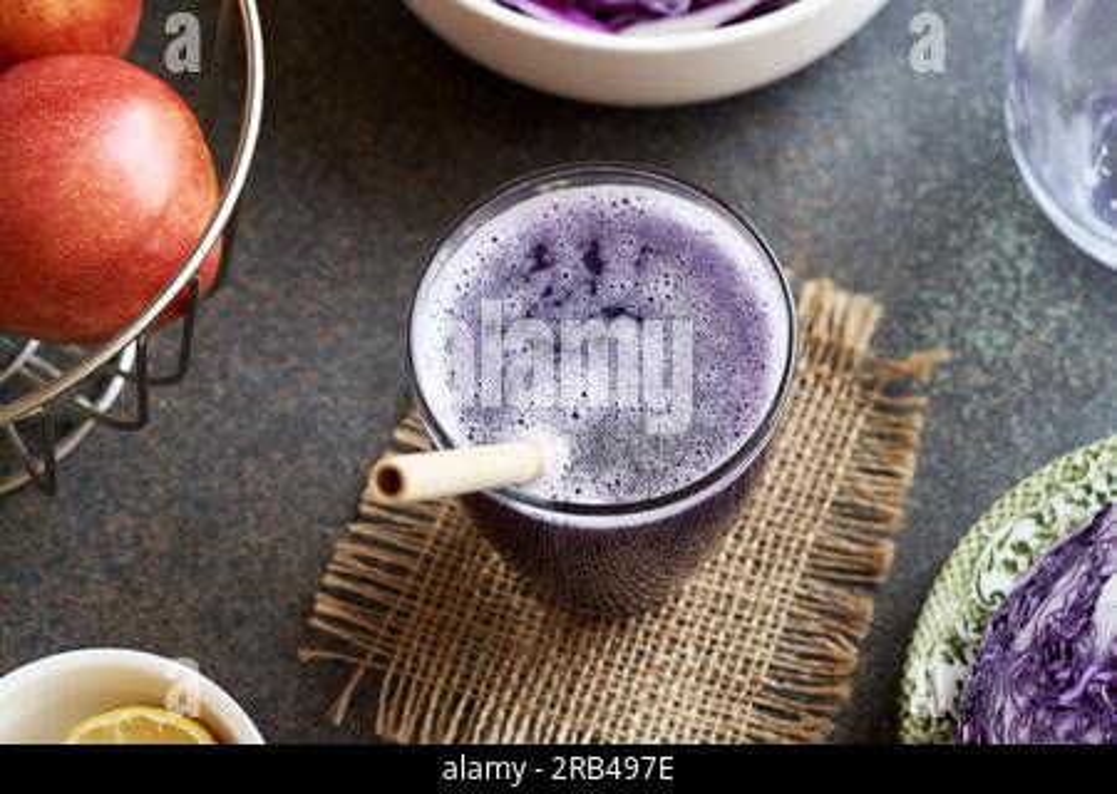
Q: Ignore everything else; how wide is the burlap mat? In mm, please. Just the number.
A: 120
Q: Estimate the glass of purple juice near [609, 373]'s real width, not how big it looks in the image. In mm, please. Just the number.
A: 95
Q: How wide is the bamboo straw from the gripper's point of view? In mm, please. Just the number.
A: 10
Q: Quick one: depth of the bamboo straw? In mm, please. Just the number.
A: 610
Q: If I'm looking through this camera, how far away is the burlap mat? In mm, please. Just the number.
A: 745
